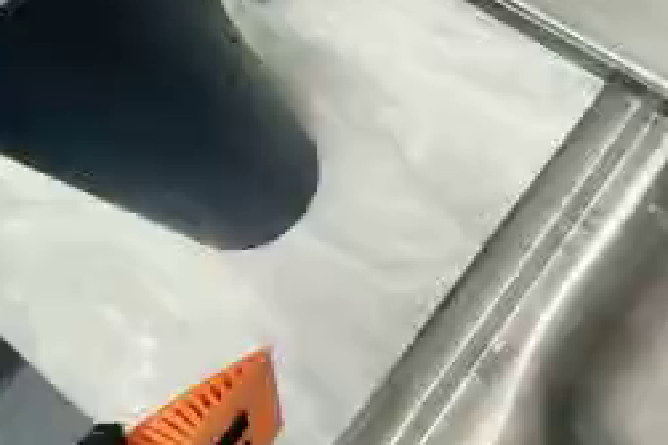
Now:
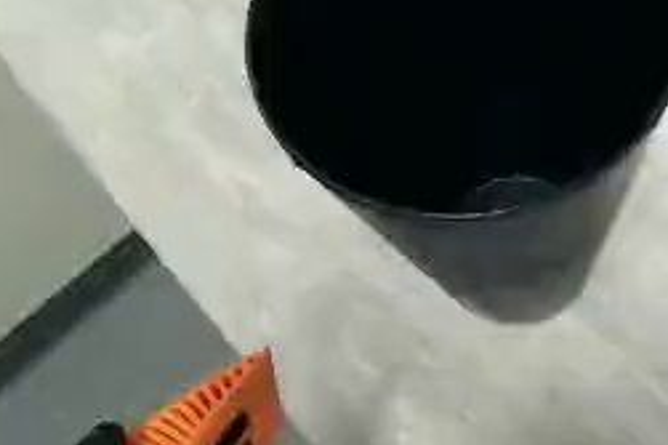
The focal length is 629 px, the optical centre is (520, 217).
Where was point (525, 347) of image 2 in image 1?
[257, 265]
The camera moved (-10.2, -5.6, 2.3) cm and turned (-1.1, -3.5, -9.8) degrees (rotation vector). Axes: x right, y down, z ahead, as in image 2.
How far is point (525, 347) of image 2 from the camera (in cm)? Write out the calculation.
Same point in image 1: (257, 265)
Lens distortion: small
With the camera's turn undone = (257, 265) rotated by (1.1, 3.5, 9.8) degrees = (298, 211)
Shift in x = 298 - 525 = -227 px
Pixels from centre = 298 - 520 = -222 px
Depth = (focal length × move right - pixels from centre × move ahead) / shift = (629 × (-10.2) - (-222) × 2.3) / (-227) = (-6415.8 - (-510.6)) / (-227) = -5905.2 / (-227) = 26.0 cm
